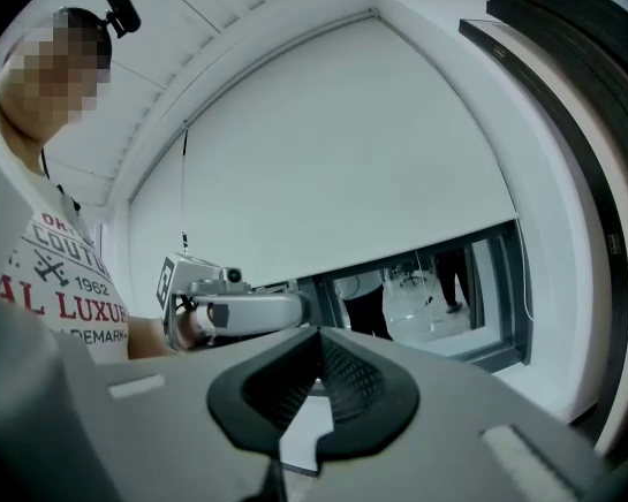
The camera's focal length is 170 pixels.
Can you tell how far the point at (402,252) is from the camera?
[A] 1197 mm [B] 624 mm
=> [B] 624 mm
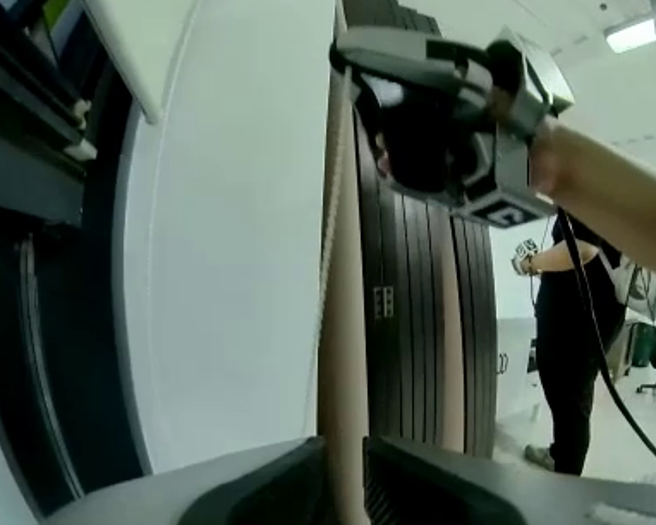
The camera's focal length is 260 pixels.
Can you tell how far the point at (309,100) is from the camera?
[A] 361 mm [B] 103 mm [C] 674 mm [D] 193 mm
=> [A] 361 mm
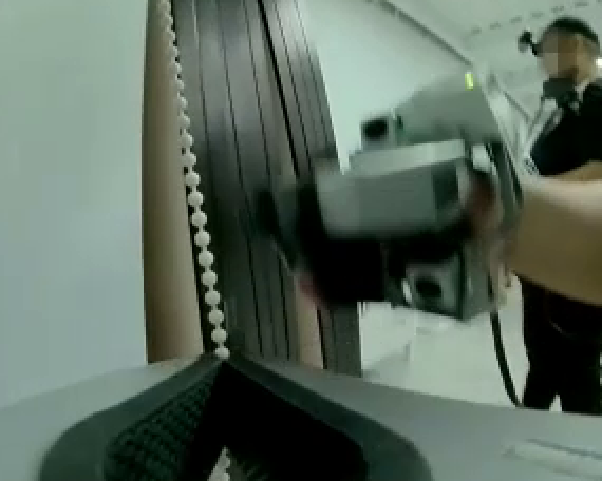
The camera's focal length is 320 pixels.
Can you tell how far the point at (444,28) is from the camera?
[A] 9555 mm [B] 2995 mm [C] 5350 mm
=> [B] 2995 mm
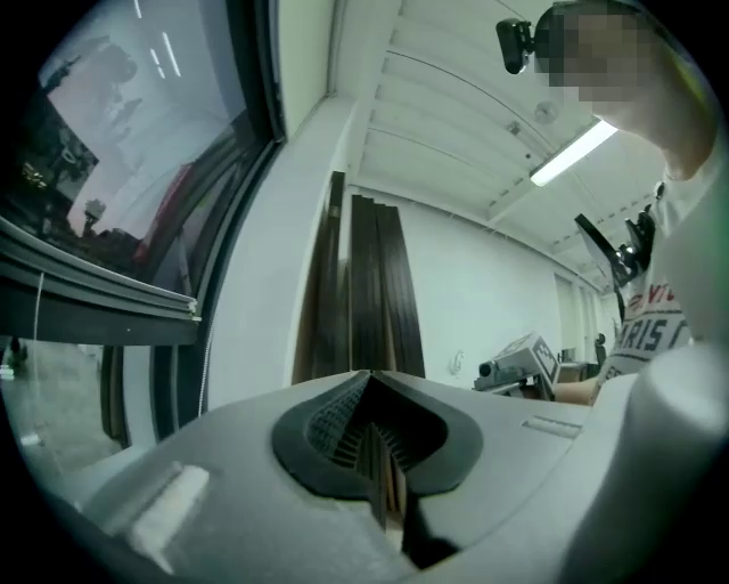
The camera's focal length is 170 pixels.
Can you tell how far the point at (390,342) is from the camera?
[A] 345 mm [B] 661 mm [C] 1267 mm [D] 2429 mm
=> [B] 661 mm
